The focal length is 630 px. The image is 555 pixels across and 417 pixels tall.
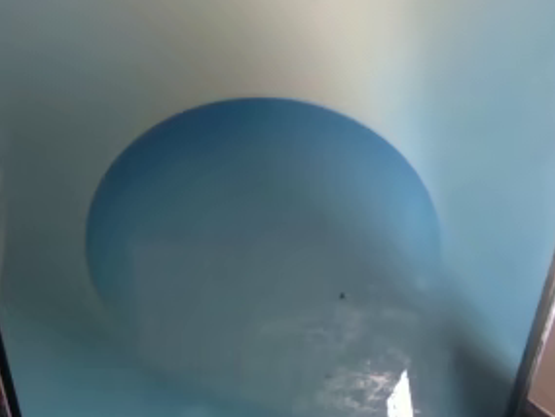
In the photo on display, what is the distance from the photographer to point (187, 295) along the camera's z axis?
8.0 centimetres

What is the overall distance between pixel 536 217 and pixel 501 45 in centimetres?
2.1

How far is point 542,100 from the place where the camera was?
0.069 meters

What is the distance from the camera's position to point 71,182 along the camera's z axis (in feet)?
0.239

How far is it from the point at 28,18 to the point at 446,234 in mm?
53

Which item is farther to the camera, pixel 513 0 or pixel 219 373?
pixel 219 373

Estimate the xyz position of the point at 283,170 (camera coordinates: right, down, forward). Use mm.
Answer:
(1, -4, 74)

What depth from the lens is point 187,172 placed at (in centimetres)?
7.3

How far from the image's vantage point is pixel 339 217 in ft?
0.250

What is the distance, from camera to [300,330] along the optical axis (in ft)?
0.272

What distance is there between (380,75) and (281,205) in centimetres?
1.9

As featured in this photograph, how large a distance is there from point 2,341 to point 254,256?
35 millimetres

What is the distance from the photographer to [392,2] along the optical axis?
65mm

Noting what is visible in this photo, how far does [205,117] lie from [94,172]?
1.5 cm

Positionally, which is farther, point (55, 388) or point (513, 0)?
point (55, 388)

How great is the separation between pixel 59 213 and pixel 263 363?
33 mm

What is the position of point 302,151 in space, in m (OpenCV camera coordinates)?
(0.003, -0.007, 0.073)

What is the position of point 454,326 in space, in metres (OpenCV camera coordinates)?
(0.023, 0.015, 0.083)

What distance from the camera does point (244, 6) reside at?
0.214 feet

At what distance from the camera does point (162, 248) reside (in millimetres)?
77
